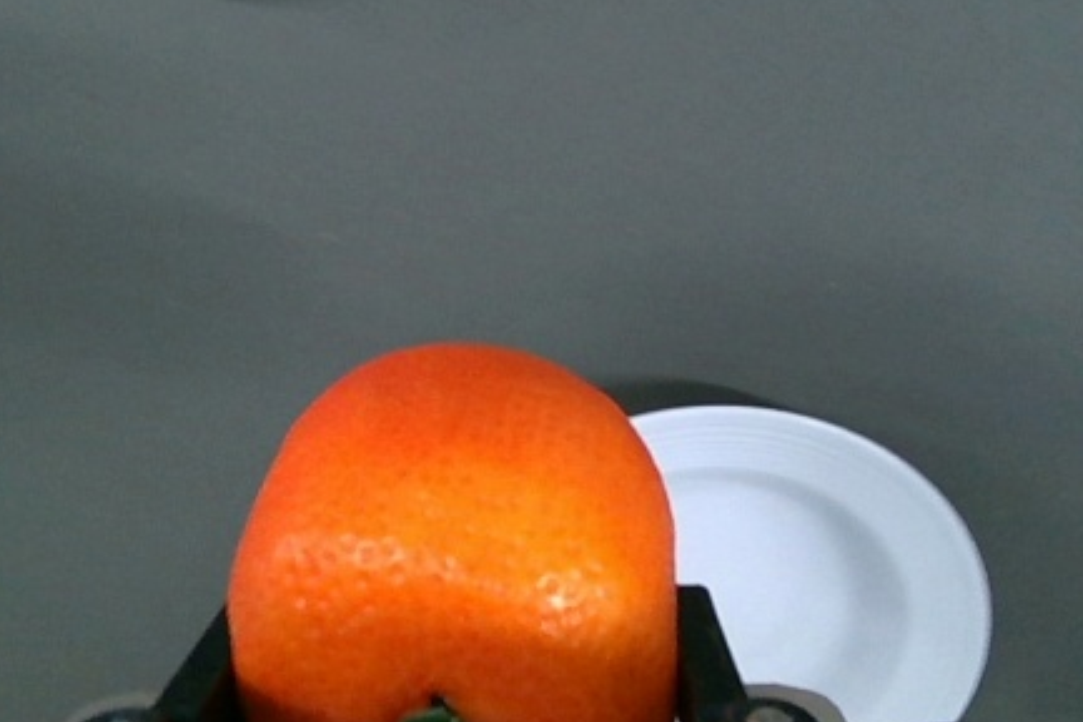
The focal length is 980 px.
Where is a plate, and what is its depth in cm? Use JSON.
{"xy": [841, 570], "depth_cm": 40.9}
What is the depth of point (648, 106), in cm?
35.7
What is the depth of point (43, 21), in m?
0.36
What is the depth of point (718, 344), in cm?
39.0
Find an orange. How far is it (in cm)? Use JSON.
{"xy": [452, 607], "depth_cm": 11.9}
